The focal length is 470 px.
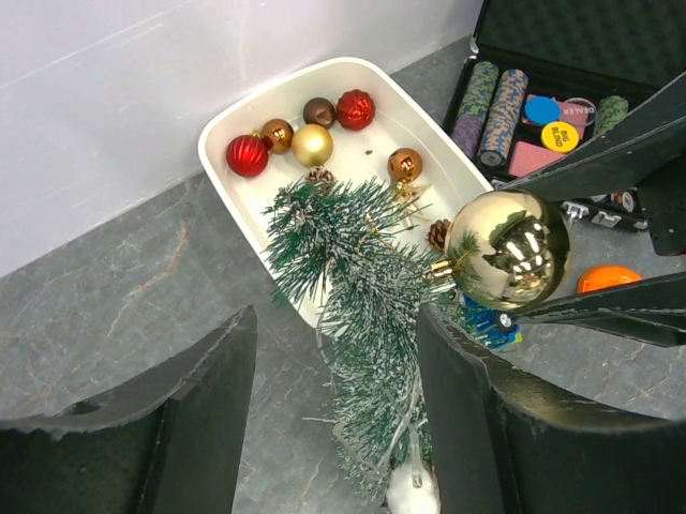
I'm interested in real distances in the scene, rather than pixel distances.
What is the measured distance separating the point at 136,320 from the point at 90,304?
0.07 metres

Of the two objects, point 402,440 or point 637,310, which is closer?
point 637,310

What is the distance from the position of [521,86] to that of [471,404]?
684 millimetres

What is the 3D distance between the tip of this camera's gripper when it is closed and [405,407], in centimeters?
11.3

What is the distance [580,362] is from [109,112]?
0.62 m

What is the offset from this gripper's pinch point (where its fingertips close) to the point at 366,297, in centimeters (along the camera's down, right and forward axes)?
(-0.1, 1.2, 6.2)

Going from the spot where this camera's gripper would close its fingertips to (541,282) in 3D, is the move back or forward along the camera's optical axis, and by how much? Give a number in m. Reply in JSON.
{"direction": "forward", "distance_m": 0.052}

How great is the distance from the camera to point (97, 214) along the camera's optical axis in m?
0.62

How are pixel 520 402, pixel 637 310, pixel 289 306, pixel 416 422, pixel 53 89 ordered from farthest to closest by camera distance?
pixel 289 306 → pixel 53 89 → pixel 416 422 → pixel 637 310 → pixel 520 402

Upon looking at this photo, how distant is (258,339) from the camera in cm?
56.7

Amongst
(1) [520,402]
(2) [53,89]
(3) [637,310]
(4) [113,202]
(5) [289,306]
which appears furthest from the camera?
(4) [113,202]

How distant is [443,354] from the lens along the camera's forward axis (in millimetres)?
108

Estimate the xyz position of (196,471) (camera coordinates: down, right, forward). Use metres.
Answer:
(0.039, -0.027, 0.084)

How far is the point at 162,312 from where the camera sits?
0.58 metres

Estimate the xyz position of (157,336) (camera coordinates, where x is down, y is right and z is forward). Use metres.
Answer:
(0.098, -0.229, 0.571)

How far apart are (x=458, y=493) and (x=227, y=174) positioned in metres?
0.60

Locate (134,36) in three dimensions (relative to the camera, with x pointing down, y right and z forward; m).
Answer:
(-0.224, -0.212, 0.469)

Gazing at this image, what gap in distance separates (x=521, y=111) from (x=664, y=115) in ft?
1.74

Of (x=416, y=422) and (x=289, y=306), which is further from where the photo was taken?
(x=289, y=306)

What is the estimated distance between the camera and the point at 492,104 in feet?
2.16

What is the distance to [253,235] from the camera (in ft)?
1.78

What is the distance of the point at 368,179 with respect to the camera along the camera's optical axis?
650mm

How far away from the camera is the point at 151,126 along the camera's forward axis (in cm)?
56.6

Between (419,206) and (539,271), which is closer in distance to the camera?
(539,271)

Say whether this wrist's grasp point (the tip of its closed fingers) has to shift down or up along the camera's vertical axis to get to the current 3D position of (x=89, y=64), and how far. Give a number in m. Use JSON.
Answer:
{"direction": "up", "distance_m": 0.212}

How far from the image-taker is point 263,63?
1.945ft

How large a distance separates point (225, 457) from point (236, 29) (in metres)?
0.54
